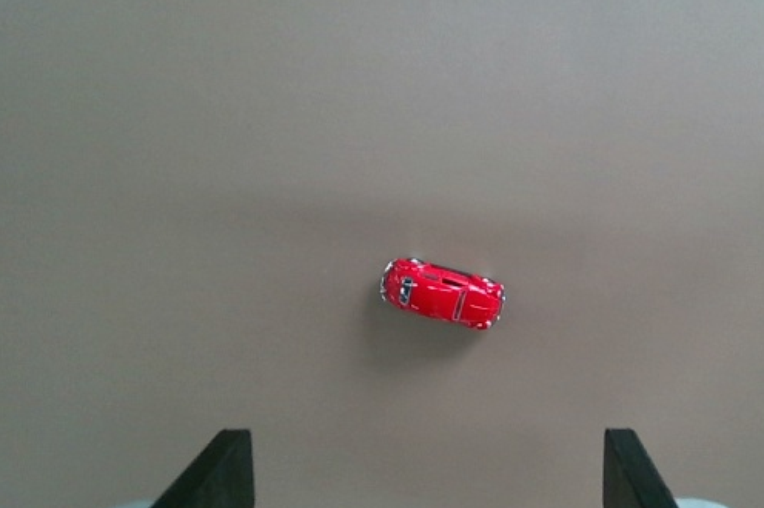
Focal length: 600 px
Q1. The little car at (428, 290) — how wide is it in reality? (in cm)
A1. approximately 4 cm

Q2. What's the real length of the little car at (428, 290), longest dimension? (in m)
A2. approximately 0.11 m

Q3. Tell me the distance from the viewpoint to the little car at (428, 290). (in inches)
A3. approximately 20 in

